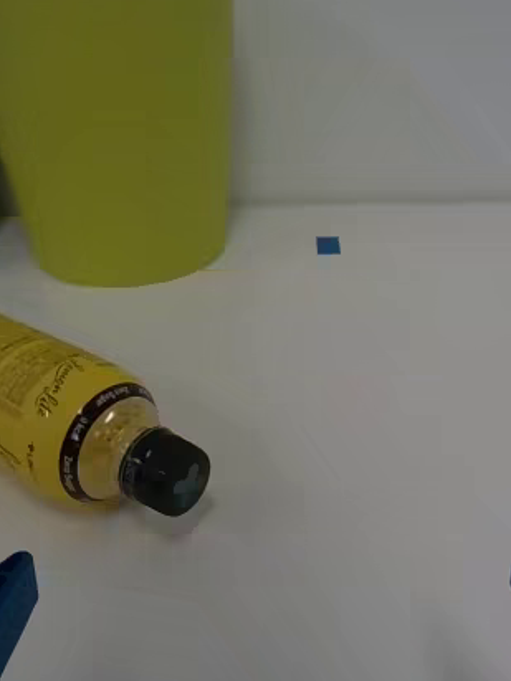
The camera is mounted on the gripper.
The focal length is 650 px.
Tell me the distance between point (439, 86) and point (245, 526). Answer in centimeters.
47.4
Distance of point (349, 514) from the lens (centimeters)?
28.1
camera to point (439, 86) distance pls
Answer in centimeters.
59.3
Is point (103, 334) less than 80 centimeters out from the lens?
Yes
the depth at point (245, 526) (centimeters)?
27.6
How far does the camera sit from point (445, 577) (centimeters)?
24.9
